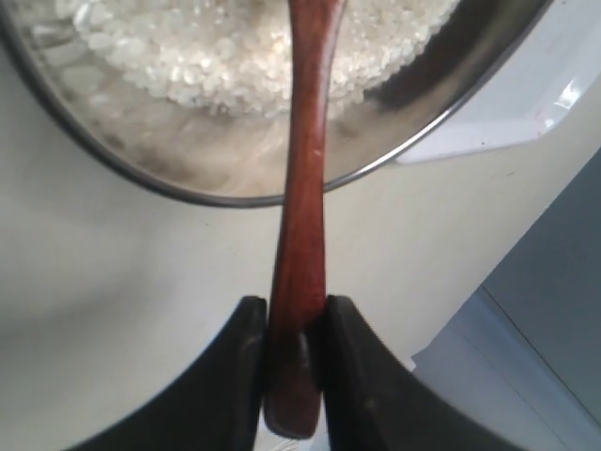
Give me the depth of the wooden spoon at (307, 179). [cm]
=> 10.2
Taking 30 centimeters as the threshold, is pixel (97, 200) beyond it from the camera?
=> No.
Work out how far pixel (318, 303) is from the camera's viewpoint. [cm]
=> 10.5
